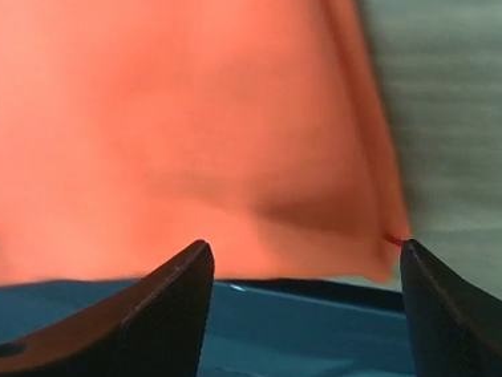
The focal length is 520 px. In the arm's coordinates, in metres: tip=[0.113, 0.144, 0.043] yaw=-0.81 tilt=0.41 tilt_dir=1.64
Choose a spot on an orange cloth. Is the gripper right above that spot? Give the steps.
Orange cloth: at (133, 68)
Spot straight below the gripper: (327, 208)
Error right in the picture ≈ -0.058 m
Error up in the picture ≈ 0.042 m
Picture right, in the arm's axes = (cos(yaw), sin(yaw)) = (cos(-0.81), sin(-0.81)) = (0.689, -0.724)
Picture up, in the arm's axes = (-sin(yaw), cos(yaw)) = (0.724, 0.689)
Move = error right · picture right + error up · picture up = -0.058 · (0.689, -0.724) + 0.042 · (0.724, 0.689) = (-0.010, 0.071) m
New position = tip + move = (0.113, 0.144) + (-0.010, 0.071) = (0.103, 0.215) m
Length of the move = √((-0.010)² + 0.071²) = 0.072 m
Lined up (within 0.02 m)? 0.072 ≥ 0.02, so no
